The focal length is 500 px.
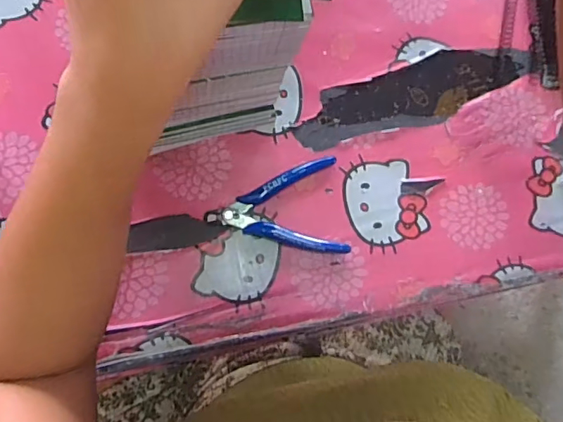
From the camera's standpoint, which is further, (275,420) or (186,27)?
(275,420)

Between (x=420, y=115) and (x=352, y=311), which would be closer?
(x=352, y=311)

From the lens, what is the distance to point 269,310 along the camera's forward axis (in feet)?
1.393

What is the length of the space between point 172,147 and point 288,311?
0.582 feet

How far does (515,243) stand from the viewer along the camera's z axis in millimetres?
463

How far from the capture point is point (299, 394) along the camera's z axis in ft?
0.951

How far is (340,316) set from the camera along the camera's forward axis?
430mm

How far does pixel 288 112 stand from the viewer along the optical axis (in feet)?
1.519

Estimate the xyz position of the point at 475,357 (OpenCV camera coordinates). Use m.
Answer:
(0.517, 0.392, 1.325)

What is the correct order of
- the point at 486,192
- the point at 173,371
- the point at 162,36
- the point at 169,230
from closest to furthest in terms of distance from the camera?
1. the point at 162,36
2. the point at 169,230
3. the point at 486,192
4. the point at 173,371

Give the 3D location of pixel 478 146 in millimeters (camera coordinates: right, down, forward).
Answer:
(191, -62, 480)

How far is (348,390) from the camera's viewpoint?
28.4 centimetres

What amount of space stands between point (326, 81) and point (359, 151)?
0.074 metres

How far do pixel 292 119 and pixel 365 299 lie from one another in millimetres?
177

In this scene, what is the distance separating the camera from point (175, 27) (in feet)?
0.646

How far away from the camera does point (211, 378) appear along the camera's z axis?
1.731 ft

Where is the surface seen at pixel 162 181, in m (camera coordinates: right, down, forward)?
(-0.104, -0.026, 0.437)

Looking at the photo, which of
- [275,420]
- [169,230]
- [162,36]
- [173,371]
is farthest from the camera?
[173,371]

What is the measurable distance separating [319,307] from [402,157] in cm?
16.2

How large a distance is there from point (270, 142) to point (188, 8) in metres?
0.260

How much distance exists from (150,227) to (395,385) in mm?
244

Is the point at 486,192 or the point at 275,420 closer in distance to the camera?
the point at 275,420

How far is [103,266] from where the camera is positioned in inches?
11.00
